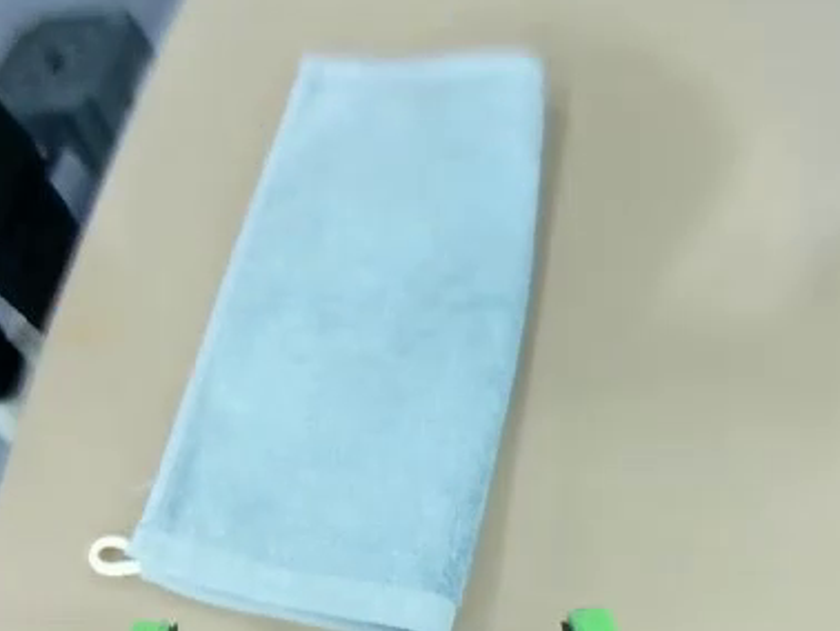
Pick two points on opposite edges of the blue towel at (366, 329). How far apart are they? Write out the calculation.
Physical size: about 17.4 cm
Edges: (219, 293), (517, 366)
Size in the image = sqrt((517 - 219)^2 + (366 - 293)^2) = 307 px
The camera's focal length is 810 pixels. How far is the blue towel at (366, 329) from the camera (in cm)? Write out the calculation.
Distance from the camera = focal length * physical size / size in the image = 810 * 17.4 / 307 = 45.9 cm
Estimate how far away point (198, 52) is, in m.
0.54
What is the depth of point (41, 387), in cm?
45.2
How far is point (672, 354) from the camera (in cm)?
41.5
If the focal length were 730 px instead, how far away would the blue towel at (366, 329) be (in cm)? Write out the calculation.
Distance from the camera = focal length * physical size / size in the image = 730 * 17.4 / 307 = 41.4 cm
